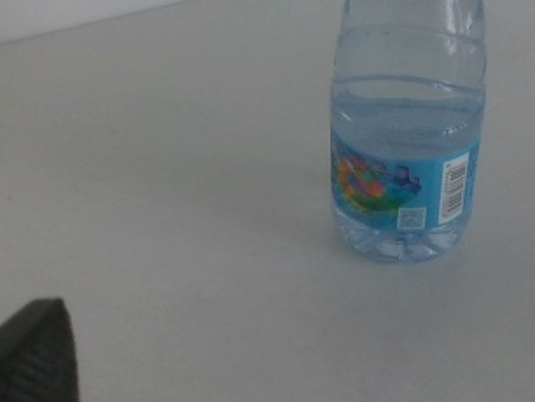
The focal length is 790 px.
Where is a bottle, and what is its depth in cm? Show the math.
Position in the image: (408, 65)
Edges: (334, 65), (485, 65)
Size in the image = 485 - 334 = 151 px
True size ≈ 6.2 cm
Depth = focal length × true size / size in the image = 790 × 6.2 / 151 = 32.4 cm
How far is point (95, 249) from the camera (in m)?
0.369
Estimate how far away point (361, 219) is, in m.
0.351
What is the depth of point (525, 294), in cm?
34.1
